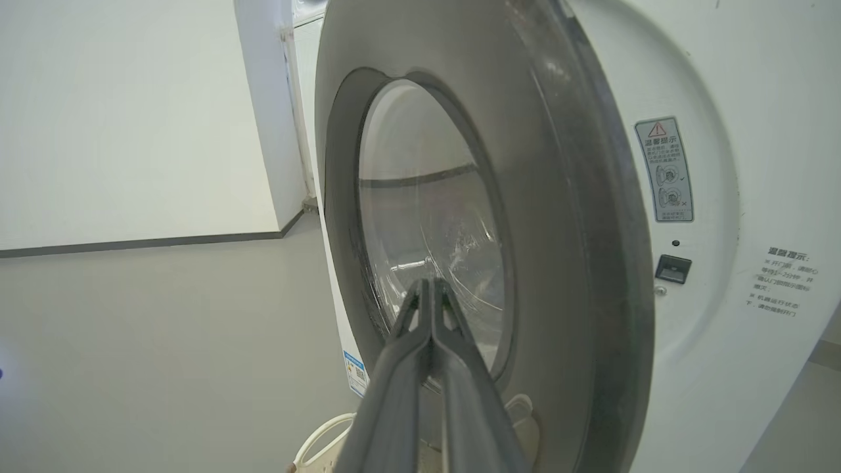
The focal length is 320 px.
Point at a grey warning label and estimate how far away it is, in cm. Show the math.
Pixel: (665, 169)
Edge pixels: (654, 119), (678, 221)
Span in the image = √((678 − 654)² + (221 − 119)²) = 105 px
Physical span ≈ 7.8 cm
Depth = focal length × physical span / span in the image = 320 × 7.8 / 105 = 23.8 cm
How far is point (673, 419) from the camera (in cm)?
26.7
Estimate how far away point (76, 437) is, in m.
0.59
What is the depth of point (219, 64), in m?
1.36
